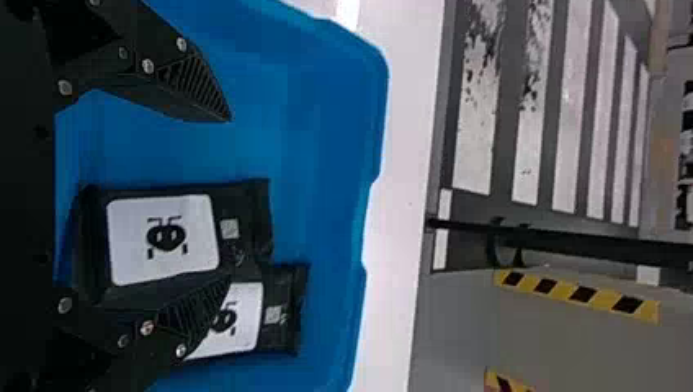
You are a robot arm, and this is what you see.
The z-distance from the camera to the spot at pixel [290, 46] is 30.1cm.
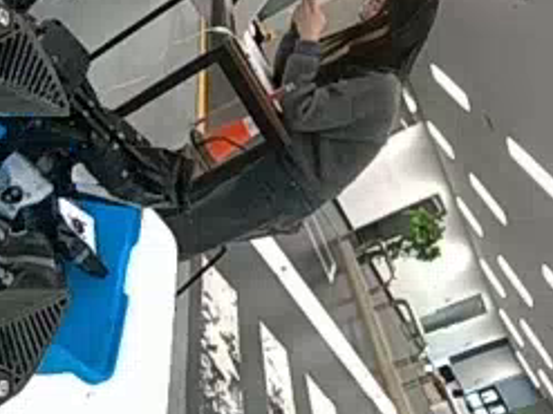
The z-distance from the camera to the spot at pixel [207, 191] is 151.5cm.
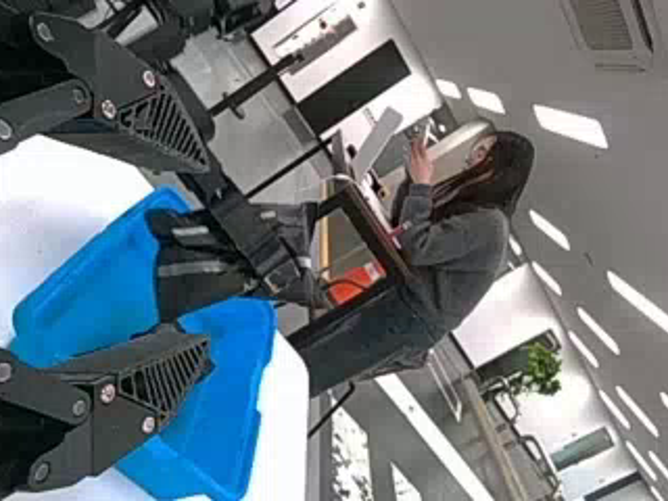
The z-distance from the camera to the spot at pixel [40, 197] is 48.7cm.
